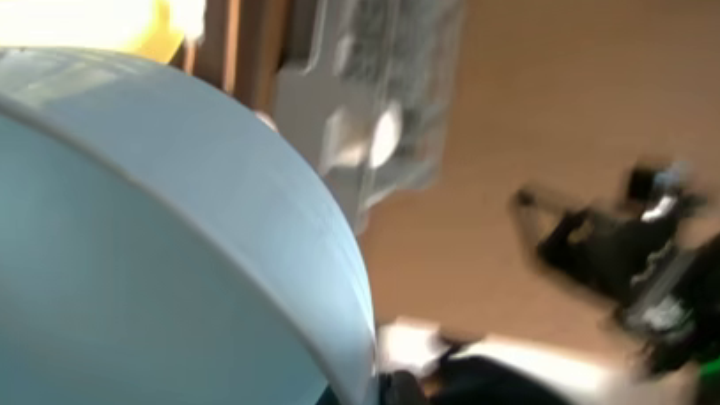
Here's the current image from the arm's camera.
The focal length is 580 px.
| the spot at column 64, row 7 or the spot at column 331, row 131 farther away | The spot at column 331, row 131. |
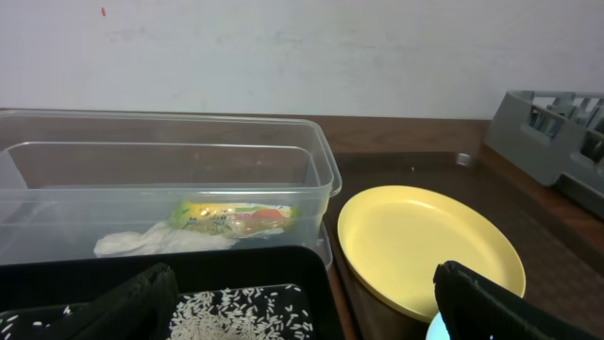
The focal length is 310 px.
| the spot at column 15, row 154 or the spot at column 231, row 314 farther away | The spot at column 15, row 154. |
